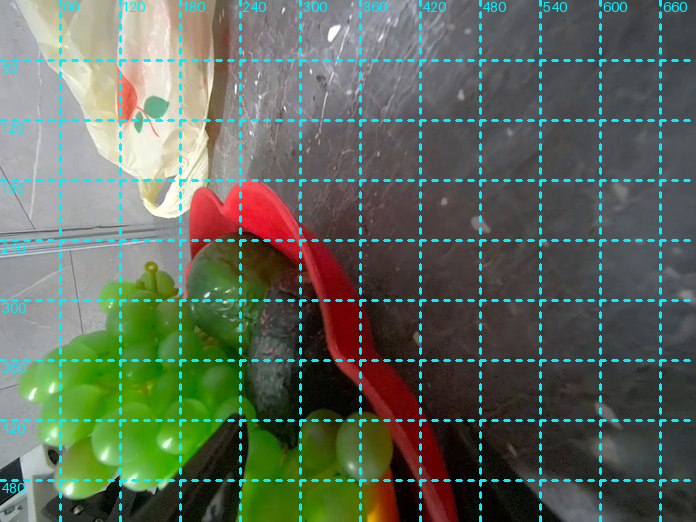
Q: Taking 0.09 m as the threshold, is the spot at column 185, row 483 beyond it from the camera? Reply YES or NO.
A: NO
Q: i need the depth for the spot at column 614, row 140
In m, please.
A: 0.067 m
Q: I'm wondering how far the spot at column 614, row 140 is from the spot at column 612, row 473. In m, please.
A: 0.079 m
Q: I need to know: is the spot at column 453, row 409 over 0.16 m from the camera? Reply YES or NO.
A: NO
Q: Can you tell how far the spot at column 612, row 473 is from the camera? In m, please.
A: 0.077 m
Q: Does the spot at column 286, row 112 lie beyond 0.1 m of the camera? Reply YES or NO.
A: YES
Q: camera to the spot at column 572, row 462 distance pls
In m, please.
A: 0.084 m
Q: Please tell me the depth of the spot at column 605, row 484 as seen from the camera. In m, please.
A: 0.078 m
